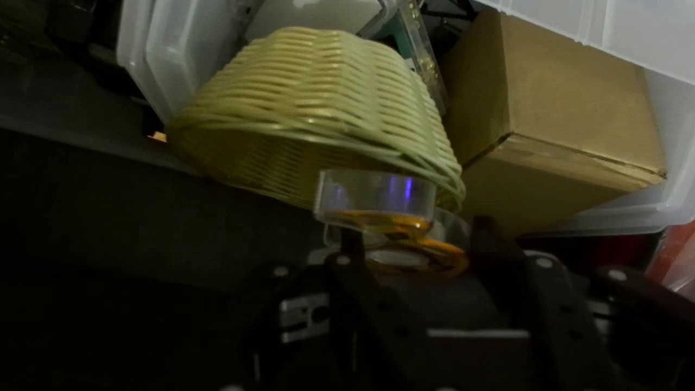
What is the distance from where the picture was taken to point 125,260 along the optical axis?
0.390 meters

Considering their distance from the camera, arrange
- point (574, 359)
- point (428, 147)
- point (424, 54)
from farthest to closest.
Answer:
point (424, 54) > point (428, 147) > point (574, 359)

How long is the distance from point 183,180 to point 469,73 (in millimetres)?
301

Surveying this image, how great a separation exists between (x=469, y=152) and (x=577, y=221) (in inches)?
4.52

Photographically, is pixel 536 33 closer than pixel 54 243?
Yes

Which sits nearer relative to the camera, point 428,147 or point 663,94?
point 428,147

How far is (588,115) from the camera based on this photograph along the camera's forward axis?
0.697 feet

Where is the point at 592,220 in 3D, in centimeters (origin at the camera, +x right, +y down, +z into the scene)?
(16.4, 1.7, 26.7)

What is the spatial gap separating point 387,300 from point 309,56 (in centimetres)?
11.0

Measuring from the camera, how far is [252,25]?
0.273 metres

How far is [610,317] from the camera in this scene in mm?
114

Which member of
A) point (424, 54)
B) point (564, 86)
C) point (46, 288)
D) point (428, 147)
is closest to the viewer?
point (428, 147)

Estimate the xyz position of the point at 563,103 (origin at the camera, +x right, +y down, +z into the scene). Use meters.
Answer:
(0.114, -0.049, 0.210)

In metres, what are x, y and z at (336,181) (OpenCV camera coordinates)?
(-0.004, -0.005, 0.146)

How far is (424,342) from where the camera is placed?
8.1cm

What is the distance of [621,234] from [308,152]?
0.804ft

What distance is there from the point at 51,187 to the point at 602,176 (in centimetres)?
45.7

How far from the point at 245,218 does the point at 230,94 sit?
0.922 ft

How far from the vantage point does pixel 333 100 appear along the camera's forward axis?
14.5cm

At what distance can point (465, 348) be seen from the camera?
0.090 meters

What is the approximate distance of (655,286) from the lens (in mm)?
112

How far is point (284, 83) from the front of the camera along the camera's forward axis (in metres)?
0.154

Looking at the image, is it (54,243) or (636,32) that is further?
(54,243)
